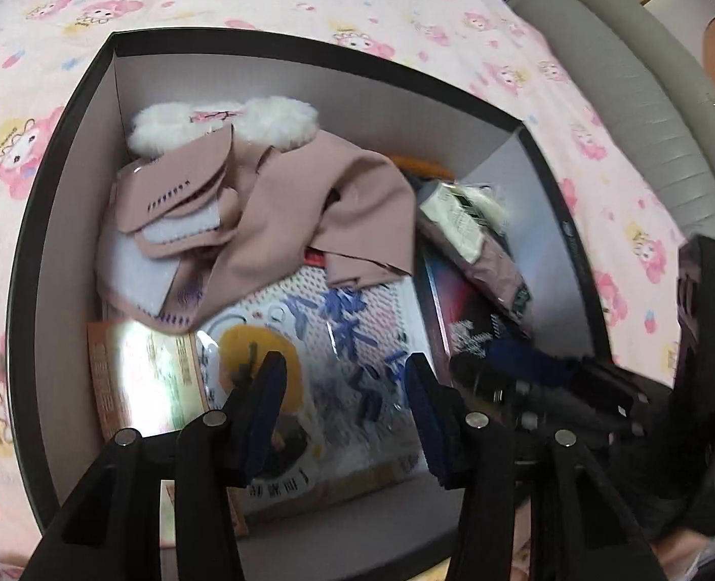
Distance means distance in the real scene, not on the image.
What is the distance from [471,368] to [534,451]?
0.09 m

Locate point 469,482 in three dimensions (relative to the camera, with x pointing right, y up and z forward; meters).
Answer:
(0.028, -0.048, 0.063)

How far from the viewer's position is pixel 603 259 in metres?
0.33

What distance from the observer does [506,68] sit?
1.345 ft

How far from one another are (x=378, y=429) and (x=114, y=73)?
0.787 ft

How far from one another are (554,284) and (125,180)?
0.29 m

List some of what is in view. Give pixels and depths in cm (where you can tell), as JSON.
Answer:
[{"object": "white fluffy collar", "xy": [269, 119], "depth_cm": 14.3}, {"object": "glossy packet", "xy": [344, 335], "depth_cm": 16.3}, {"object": "dusty-pink garment", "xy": [293, 203], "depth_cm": 14.5}, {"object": "black-rimmed box", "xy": [66, 122]}]

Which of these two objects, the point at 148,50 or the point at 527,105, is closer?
the point at 148,50

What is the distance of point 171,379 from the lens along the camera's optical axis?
11.8 cm

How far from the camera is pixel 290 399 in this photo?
14.0 cm

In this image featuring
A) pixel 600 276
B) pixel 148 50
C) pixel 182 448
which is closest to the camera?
pixel 182 448

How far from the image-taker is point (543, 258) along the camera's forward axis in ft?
0.69

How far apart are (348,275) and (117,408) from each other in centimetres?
13.6

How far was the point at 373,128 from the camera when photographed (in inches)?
7.94

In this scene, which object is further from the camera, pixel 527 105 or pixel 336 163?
pixel 527 105

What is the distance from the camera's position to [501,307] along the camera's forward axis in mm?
210

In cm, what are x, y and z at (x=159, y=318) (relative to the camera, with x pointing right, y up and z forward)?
(-9.0, -1.3, 12.1)

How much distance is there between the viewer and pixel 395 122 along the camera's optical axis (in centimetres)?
20.1
